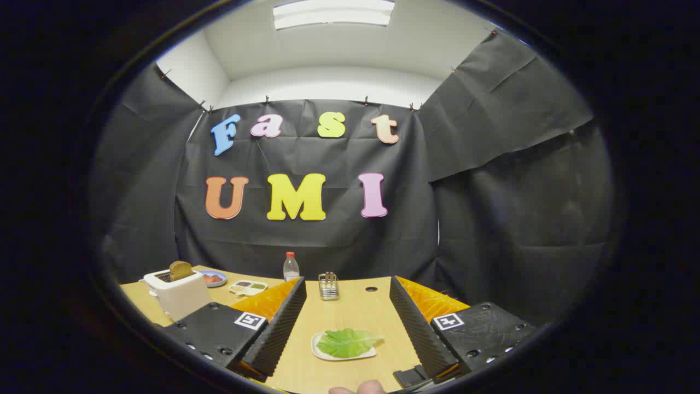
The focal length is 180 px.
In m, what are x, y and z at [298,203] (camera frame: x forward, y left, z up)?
(1.020, 0.340, -0.030)

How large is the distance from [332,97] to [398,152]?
78.1cm

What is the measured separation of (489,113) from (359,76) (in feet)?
4.721

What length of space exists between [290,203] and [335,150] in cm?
49.2

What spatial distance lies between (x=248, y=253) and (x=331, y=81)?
1786 mm

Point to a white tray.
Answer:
(320, 353)

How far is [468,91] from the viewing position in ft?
2.096

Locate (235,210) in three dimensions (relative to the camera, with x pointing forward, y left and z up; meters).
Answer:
(0.911, 0.744, -0.078)

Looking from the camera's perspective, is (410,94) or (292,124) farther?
(410,94)

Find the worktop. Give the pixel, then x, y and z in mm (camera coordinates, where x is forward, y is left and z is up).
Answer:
[358, 298], at (609, -14, -461)

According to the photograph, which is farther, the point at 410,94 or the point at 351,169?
the point at 410,94

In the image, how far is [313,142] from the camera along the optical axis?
1.107 m

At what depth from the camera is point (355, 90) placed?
1299 mm

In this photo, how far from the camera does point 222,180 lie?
92.1 cm

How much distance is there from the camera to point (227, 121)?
975 millimetres

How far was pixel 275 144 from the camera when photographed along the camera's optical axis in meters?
1.050

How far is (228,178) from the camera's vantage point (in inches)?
36.94

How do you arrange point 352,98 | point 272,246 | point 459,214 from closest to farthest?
point 459,214 → point 272,246 → point 352,98

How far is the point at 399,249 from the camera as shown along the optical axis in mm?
1041
